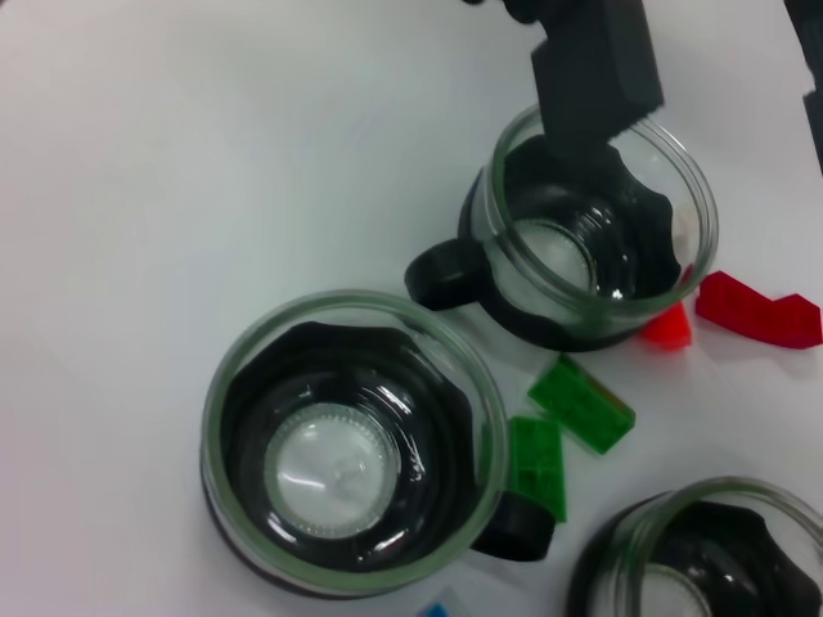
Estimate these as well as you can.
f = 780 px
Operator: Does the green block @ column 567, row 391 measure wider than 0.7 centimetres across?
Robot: yes
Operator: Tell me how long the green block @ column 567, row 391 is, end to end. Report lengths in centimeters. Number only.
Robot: 3.2
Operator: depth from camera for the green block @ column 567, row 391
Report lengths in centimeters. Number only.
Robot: 25.5
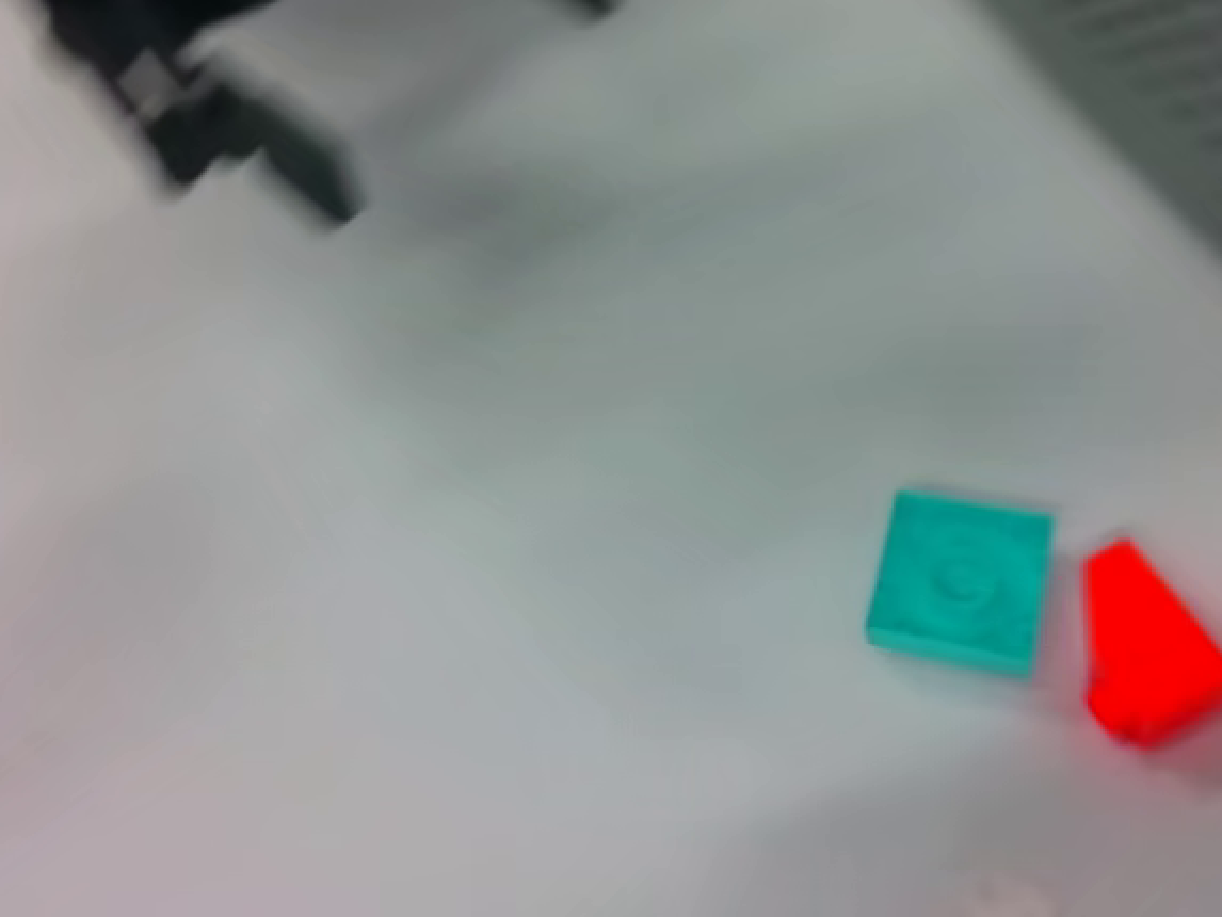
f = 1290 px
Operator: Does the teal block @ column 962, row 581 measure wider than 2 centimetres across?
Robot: yes
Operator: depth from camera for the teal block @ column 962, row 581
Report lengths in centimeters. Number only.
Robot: 26.1
